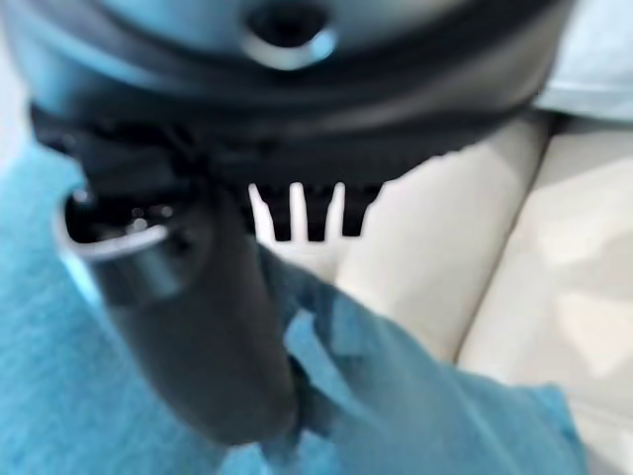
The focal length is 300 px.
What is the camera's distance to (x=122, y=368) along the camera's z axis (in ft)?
0.274

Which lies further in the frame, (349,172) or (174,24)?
(349,172)

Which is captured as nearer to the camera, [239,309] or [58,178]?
[239,309]

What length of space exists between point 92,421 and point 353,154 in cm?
9.6

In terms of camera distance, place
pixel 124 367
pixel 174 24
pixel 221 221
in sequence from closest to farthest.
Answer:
1. pixel 174 24
2. pixel 221 221
3. pixel 124 367

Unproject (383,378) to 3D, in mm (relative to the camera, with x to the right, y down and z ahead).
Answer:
(22, 43, 98)

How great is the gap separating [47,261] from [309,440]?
3.69 inches

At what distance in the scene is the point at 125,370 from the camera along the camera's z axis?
0.083 m

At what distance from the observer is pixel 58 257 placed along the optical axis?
87 millimetres

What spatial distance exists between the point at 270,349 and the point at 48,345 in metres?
0.062

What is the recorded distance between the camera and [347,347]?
0.096 m

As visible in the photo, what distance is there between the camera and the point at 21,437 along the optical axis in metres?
0.074

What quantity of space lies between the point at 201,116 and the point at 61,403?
84 millimetres

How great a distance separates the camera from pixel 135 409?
8.2 centimetres

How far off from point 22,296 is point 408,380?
0.120 meters

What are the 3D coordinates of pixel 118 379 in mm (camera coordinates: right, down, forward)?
(-55, 37, 83)

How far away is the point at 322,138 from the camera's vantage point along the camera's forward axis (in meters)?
0.056

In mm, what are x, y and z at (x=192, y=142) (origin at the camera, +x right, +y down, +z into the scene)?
(-23, -19, 55)

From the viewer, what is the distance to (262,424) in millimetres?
85

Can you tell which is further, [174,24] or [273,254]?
[273,254]

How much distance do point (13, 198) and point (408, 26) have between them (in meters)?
0.112

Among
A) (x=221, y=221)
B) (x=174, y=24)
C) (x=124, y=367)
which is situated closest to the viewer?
(x=174, y=24)

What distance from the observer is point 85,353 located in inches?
3.32
